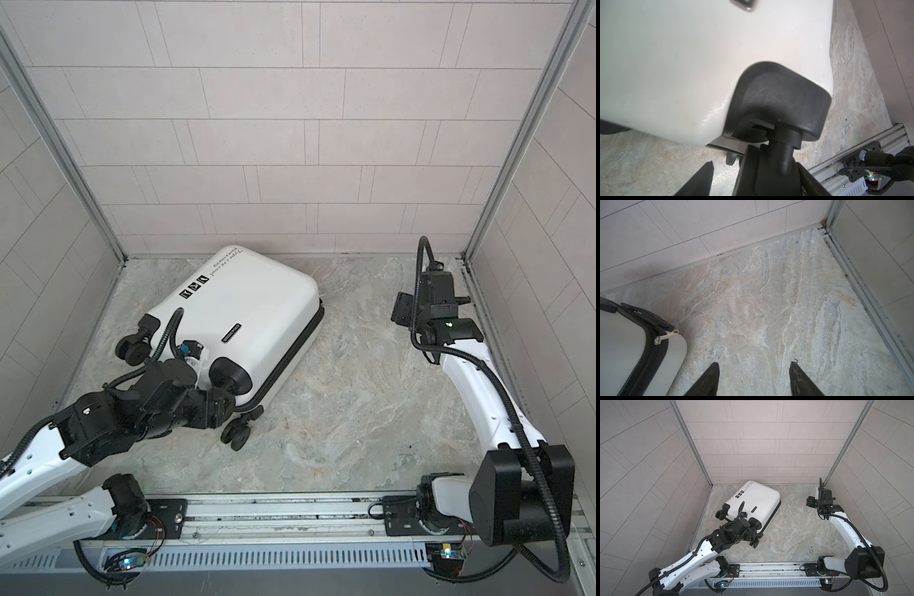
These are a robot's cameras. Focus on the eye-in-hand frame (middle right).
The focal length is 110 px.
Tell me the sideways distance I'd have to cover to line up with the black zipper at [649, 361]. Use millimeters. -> Left: 192 millimeters.
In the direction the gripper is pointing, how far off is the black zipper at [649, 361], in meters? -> 0.083 meters.
